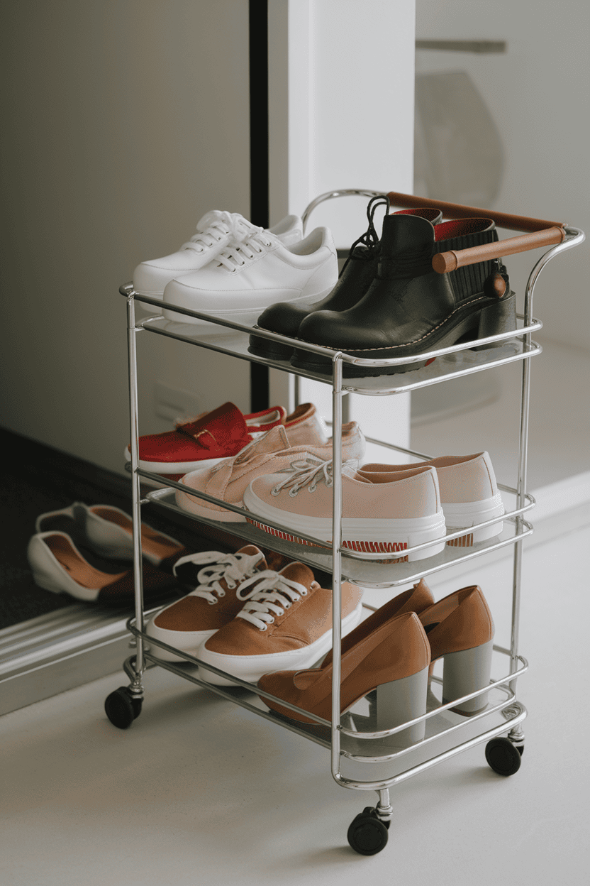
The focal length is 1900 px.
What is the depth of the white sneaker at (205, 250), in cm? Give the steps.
Opposite edges: (133, 284), (300, 219)
Real span parallel to the image plane ~ 23.8 cm
Span in the image = sqrt((300 - 133)**2 + (284 - 219)**2) = 179 px
Distance = focal length * real span / span in the image = 1900 * 23.8 / 179 = 252.6 cm
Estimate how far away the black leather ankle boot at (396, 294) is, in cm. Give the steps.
Opposite edges: (298, 328), (508, 276)
Real span parallel to the image plane ~ 26.8 cm
Span in the image = sqrt((508 - 298)**2 + (328 - 276)**2) = 216 px
Distance = focal length * real span / span in the image = 1900 * 26.8 / 216 = 235.7 cm
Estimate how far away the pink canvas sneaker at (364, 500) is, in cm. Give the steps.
Opposite edges: (244, 495), (444, 518)
Real span parallel to the image plane ~ 25.2 cm
Span in the image = sqrt((444 - 244)**2 + (518 - 495)**2) = 201 px
Distance = focal length * real span / span in the image = 1900 * 25.2 / 201 = 238.2 cm
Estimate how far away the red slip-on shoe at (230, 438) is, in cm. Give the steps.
Opposite edges: (139, 458), (318, 415)
Real span parallel to the image plane ~ 25.5 cm
Span in the image = sqrt((318 - 139)**2 + (458 - 415)**2) = 184 px
Distance = focal length * real span / span in the image = 1900 * 25.5 / 184 = 263.3 cm
